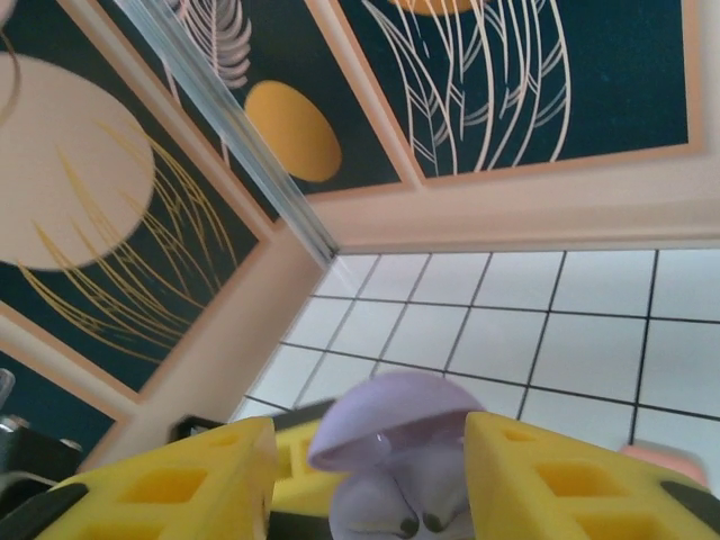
I need the width of the rounded lid @ (401, 411). Answer in millimeters.
Answer: 20 mm
Measure the rounded lid @ (401, 411) for me, longest side.
A. 41 mm
B. 66 mm
Answer: A
How far is the rounded lid @ (401, 411) from where the picture was taken?
A. 488 mm
B. 105 mm
C. 226 mm
Answer: B
